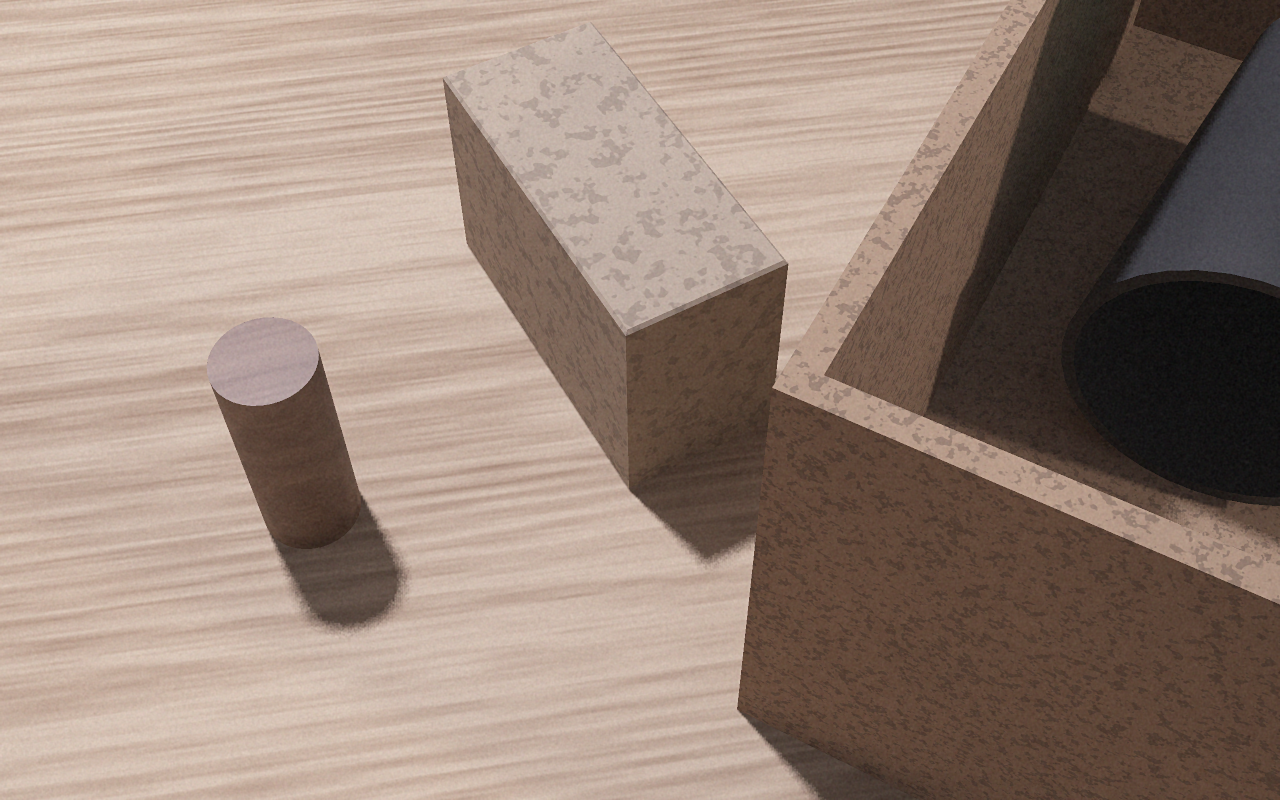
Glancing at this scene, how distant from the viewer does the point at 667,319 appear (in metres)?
0.325

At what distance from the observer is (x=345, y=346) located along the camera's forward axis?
39.7cm

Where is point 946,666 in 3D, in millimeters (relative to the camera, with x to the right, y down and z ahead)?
(55, 48, 278)

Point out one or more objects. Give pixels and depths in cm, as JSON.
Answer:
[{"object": "cylinder", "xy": [286, 430], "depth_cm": 32.4}]

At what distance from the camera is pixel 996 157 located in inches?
12.47

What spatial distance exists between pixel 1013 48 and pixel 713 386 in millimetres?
107

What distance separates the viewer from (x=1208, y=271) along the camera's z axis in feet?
1.031

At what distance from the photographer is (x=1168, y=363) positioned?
14.89 inches

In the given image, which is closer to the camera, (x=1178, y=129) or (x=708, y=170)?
(x=708, y=170)

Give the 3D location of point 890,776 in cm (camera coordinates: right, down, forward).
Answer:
(5.3, 7.9, 32.4)

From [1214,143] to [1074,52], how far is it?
3.9cm

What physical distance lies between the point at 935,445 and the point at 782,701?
107mm

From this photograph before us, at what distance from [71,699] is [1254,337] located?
29.4cm

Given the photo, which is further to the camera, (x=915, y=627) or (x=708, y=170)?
(x=708, y=170)

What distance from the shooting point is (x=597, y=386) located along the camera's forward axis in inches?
14.09

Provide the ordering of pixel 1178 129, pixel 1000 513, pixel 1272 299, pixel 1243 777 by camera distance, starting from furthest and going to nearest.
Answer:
pixel 1178 129
pixel 1272 299
pixel 1243 777
pixel 1000 513

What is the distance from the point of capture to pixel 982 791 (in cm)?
30.8

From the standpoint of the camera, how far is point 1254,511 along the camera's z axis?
1.192 feet
